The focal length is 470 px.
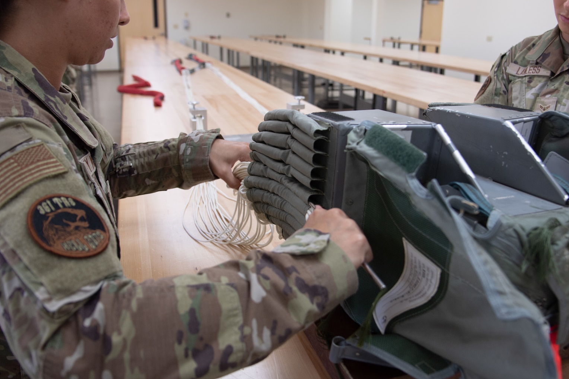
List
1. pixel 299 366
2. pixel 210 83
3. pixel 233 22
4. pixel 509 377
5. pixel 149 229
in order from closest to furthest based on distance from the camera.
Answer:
pixel 509 377
pixel 299 366
pixel 149 229
pixel 210 83
pixel 233 22

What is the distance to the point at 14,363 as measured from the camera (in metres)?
0.77

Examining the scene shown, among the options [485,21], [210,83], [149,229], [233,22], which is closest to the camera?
[149,229]

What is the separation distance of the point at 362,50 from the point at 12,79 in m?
7.14

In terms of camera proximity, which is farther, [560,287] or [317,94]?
[317,94]

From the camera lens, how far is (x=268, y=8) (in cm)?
1351

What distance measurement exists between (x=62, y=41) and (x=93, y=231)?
37 cm

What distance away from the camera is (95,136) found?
949mm

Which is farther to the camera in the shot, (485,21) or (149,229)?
(485,21)

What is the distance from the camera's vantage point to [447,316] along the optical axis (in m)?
0.59

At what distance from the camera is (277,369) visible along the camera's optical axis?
78 centimetres

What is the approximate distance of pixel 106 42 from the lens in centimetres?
83

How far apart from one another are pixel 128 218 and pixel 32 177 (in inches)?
31.3

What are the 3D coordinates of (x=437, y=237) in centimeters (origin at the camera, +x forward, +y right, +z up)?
(57, 19, -6)

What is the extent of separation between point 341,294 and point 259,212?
41 centimetres

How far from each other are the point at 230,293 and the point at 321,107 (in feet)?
20.8

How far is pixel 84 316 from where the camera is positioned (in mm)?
540

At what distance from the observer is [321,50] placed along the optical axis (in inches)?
473

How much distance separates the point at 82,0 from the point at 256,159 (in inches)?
16.7

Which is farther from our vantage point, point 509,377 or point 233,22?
point 233,22

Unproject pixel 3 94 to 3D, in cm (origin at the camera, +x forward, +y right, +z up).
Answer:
(64, -37, 13)

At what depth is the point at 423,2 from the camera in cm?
1236

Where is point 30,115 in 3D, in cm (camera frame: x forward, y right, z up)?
(63, -33, 10)
